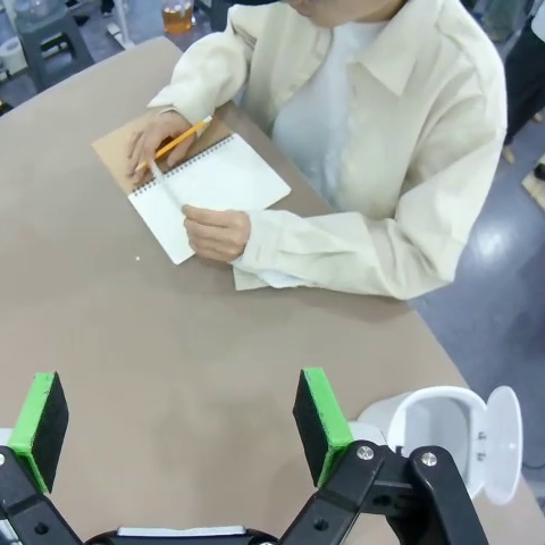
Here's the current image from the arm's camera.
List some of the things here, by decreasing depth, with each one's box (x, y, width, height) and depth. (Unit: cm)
- gray plastic stool: [18, 11, 75, 81], 159.7 cm
- spiral notebook: [93, 134, 198, 131], 62.6 cm
- white trash bin: [358, 386, 165, 119], 35.5 cm

